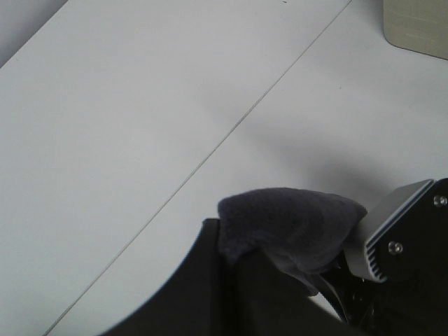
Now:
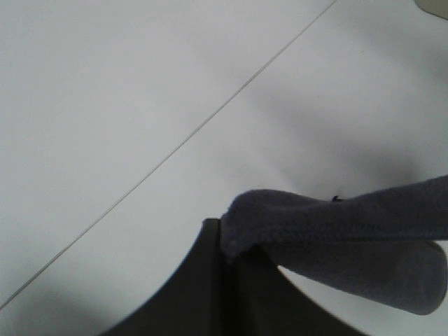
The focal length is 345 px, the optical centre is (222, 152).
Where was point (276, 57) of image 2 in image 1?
[262, 98]
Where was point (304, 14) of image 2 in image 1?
[285, 57]
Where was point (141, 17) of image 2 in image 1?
[135, 71]
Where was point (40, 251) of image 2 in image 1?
[49, 304]
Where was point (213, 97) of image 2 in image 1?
[207, 140]
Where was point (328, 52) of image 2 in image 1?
[310, 90]
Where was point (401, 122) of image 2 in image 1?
[384, 150]
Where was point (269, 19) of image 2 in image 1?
[253, 64]
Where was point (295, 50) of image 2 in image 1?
[278, 90]
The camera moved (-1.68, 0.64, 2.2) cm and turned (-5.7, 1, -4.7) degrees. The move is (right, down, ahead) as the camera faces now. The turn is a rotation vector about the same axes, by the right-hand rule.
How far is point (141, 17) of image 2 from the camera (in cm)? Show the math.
Same point in image 1: (135, 71)
Lens distortion: small
With the camera's turn undone = (135, 71) rotated by (5.7, -1, 4.7) degrees = (134, 26)
Parallax in y = 26 - 17 = 9 px, too small to triangulate
Estimated depth ≈ 60.6 cm
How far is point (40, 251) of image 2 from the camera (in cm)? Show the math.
Same point in image 1: (49, 304)
Lens distortion: small
With the camera's turn undone = (49, 304) rotated by (5.7, -1, 4.7) degrees = (38, 252)
Parallax in x = 38 - 40 = -2 px, too small to triangulate
Estimated depth ≈ 51.9 cm
